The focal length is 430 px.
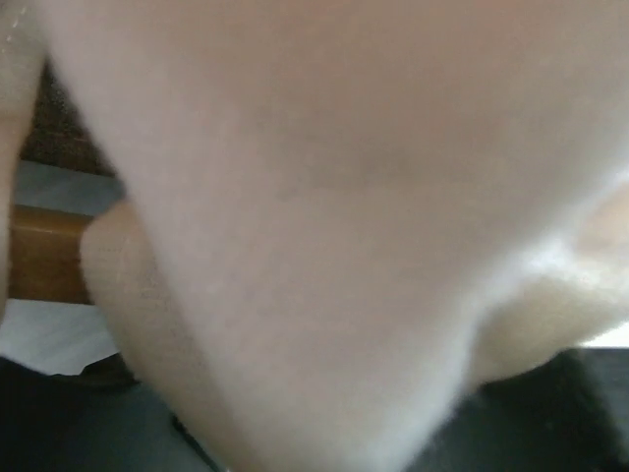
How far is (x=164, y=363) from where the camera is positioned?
0.192ft

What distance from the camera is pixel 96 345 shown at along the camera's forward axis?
0.480 ft

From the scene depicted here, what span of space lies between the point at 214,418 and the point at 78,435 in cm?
1.7

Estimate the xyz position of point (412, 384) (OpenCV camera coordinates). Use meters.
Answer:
(0.013, 0.020, 0.056)

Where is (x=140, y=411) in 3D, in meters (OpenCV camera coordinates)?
(-0.023, 0.023, 0.055)

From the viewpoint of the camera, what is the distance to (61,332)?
0.141 meters

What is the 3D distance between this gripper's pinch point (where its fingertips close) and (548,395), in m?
0.113

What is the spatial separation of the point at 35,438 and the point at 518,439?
0.158 feet

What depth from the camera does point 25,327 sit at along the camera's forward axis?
0.137m

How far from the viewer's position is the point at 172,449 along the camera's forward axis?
6.8cm

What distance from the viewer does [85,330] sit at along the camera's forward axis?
0.144m

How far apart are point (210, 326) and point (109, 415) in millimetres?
15

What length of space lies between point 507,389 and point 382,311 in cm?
1.7

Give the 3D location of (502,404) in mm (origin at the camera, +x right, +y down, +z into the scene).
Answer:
(21, 19, 47)

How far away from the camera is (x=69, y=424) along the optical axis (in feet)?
0.146

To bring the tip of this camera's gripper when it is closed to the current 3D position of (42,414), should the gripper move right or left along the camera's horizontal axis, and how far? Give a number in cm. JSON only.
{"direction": "left", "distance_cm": 2.3}

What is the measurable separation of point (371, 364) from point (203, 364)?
0.073ft

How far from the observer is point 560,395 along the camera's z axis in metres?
0.037

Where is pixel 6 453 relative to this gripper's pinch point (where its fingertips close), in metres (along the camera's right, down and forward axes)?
(-0.023, 0.000, -0.114)

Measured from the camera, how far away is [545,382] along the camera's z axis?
0.129ft

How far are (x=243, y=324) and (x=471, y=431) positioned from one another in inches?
1.30
